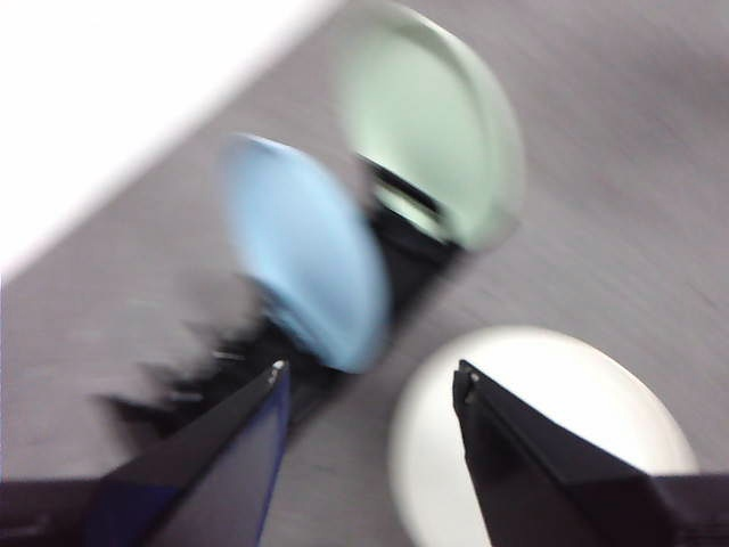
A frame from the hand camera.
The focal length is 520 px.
The straight-line distance between the surface at (499, 489) and the surface at (85, 523) is 0.074 m.
The straight-line distance between the surface at (595, 449) and the surface at (305, 238) is 0.413 m.
The straight-line distance between the surface at (79, 482) and the surface at (170, 272) is 0.643 m.
